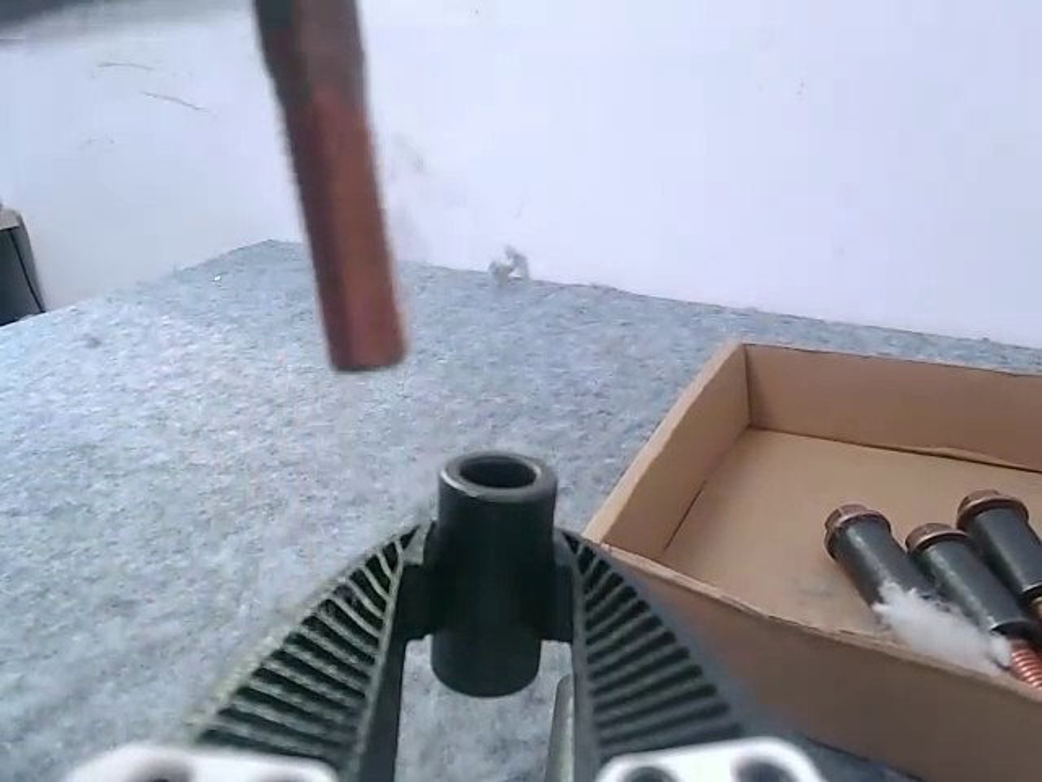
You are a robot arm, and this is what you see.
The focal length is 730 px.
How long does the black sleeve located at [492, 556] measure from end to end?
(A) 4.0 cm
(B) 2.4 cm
(A)
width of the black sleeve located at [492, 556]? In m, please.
0.019 m.
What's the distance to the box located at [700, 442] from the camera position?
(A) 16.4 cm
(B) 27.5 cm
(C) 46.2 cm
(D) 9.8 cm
(B)
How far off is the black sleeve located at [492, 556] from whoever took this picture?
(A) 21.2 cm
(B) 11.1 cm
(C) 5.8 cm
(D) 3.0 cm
(B)
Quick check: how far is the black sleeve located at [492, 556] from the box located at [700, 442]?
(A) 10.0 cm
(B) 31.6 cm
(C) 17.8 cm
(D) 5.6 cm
(C)
